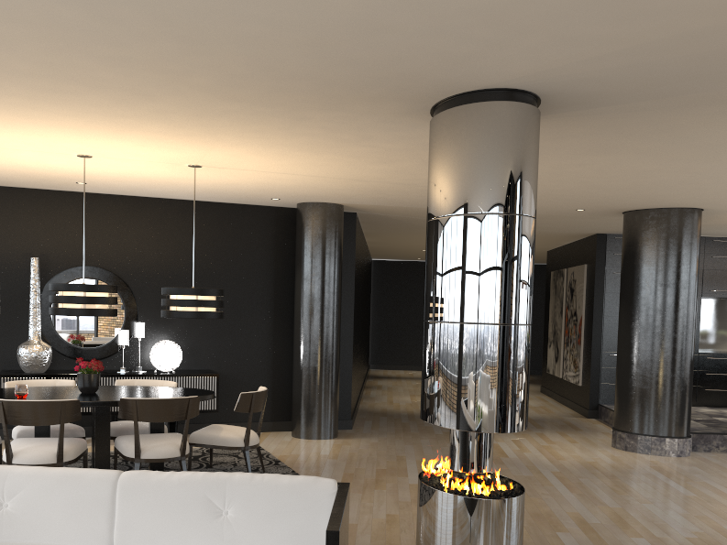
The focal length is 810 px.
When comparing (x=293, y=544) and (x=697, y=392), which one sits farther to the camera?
(x=697, y=392)

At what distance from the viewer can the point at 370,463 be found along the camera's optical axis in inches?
311

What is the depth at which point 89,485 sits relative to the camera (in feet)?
11.4

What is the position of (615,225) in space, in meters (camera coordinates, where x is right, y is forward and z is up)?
(3.36, 10.87, 0.62)

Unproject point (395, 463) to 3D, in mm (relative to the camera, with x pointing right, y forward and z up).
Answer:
(322, 7979, -1911)

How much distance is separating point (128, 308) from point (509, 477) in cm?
588

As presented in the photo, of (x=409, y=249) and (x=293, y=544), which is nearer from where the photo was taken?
(x=293, y=544)

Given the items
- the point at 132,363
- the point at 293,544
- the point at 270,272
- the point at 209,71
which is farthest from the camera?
the point at 270,272

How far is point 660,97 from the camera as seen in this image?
4.48 m

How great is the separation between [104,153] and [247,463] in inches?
111

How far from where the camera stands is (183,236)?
9486 millimetres

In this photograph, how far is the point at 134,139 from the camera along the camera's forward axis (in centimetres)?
611

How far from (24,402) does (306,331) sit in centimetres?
391

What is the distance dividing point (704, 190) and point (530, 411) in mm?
5633

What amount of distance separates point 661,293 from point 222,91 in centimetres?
600

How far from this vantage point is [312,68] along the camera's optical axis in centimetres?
416

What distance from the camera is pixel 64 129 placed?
230 inches

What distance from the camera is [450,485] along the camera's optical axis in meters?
4.56

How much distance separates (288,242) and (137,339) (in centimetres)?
212

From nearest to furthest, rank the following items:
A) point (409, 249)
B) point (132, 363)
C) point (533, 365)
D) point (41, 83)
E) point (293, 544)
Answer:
point (293, 544) < point (41, 83) < point (132, 363) < point (409, 249) < point (533, 365)

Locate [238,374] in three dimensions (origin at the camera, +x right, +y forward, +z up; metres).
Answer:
(-1.49, 9.65, -1.22)

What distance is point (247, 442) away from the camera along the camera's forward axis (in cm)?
691

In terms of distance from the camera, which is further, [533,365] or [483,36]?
[533,365]
